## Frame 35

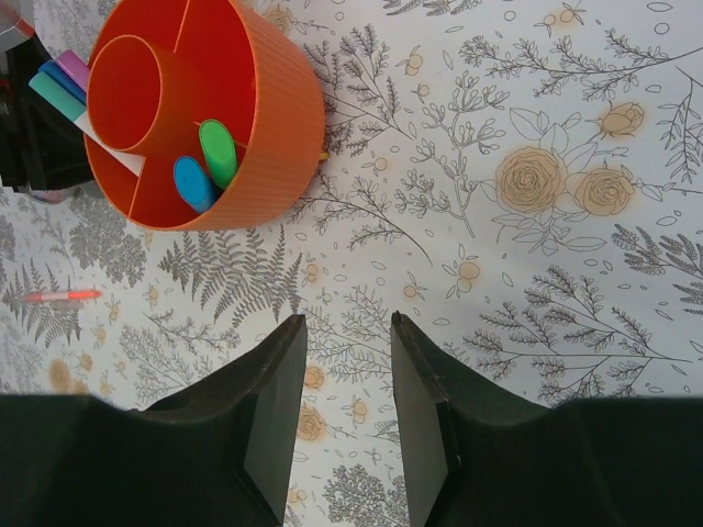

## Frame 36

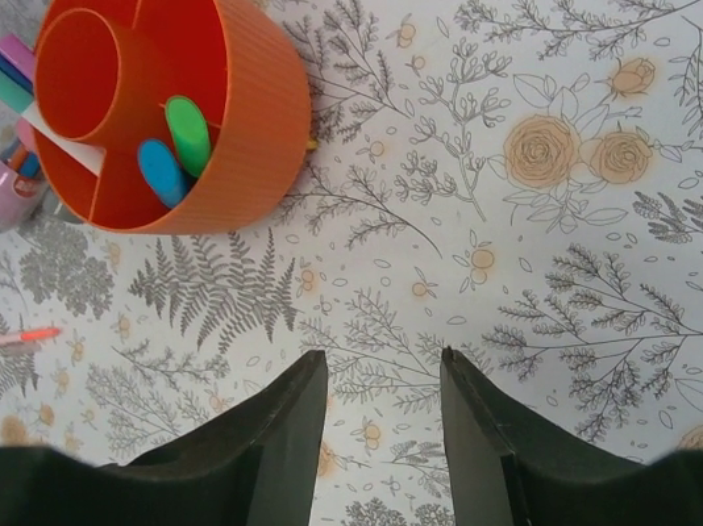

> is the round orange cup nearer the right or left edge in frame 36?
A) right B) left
B
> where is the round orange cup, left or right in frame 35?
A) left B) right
A
